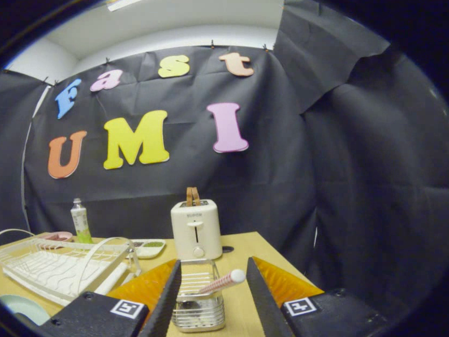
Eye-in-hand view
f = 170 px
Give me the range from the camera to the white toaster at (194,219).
39.5 centimeters
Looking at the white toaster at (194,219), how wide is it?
11.1 centimeters
